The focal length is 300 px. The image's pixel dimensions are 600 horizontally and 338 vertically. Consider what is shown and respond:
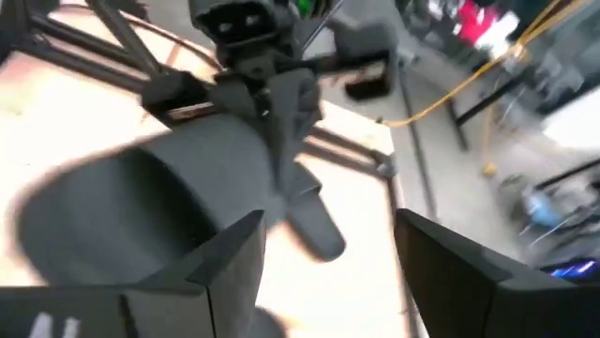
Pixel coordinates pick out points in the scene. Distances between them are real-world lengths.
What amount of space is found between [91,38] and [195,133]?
48.7 centimetres

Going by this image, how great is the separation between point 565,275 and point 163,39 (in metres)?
3.05

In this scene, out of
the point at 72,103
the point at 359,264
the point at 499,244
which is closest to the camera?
the point at 72,103

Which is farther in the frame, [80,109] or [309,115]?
[80,109]

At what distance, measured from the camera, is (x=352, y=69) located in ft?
0.74

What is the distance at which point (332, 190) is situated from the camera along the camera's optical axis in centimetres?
64.4

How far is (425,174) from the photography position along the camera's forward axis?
247.1 centimetres

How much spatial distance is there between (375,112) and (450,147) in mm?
974

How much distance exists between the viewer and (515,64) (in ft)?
8.85

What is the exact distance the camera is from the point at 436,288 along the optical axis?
0.08 metres

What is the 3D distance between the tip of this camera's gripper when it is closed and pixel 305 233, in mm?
428

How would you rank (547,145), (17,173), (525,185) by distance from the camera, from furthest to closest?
1. (547,145)
2. (525,185)
3. (17,173)

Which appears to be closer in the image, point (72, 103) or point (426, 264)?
point (426, 264)

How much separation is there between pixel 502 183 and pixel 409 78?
1455 mm

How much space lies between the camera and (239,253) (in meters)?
0.07

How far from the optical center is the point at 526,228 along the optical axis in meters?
2.84

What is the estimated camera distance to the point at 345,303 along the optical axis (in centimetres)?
52.7

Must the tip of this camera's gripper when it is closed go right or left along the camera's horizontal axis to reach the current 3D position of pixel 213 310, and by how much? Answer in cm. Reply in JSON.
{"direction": "left", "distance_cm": 2.8}

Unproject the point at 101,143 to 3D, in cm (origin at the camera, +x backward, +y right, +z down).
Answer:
(-44.8, -30.3, -3.8)

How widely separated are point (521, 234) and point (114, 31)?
3398 millimetres

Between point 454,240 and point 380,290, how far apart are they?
1.819 ft

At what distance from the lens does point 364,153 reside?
2.445 ft

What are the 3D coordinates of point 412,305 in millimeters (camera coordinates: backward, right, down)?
(-601, 214, 272)

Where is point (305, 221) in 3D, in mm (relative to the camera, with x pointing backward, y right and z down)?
(-535, -1, 92)

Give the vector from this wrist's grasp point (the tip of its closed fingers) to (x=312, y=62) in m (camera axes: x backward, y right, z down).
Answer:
(-0.115, -0.005, -0.097)

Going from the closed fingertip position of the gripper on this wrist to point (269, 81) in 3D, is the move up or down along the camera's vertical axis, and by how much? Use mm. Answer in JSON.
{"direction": "up", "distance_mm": 81}

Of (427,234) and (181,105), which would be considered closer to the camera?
(427,234)
